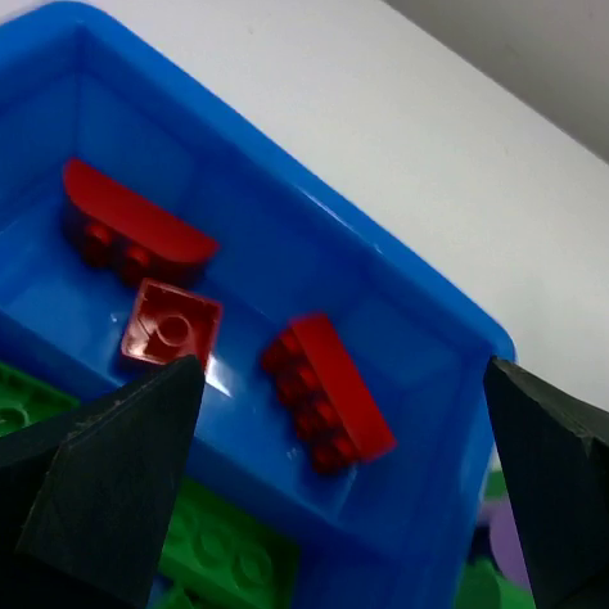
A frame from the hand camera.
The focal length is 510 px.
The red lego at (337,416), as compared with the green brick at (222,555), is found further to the right in the image.
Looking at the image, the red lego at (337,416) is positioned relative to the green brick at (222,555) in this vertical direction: up.
